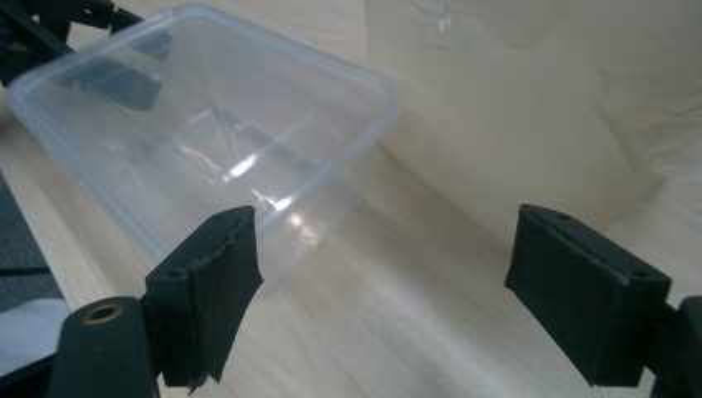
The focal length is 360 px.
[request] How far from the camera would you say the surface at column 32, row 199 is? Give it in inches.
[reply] 8.7 in.
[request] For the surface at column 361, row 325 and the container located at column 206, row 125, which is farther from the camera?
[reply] My answer is the container located at column 206, row 125.
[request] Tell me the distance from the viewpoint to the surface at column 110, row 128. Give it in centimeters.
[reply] 24.8 cm from the camera.
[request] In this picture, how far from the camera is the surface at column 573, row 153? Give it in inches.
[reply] Its depth is about 5.0 in.
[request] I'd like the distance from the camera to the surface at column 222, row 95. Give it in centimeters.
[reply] It's 27.1 cm away.
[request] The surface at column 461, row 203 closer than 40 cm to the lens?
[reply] yes
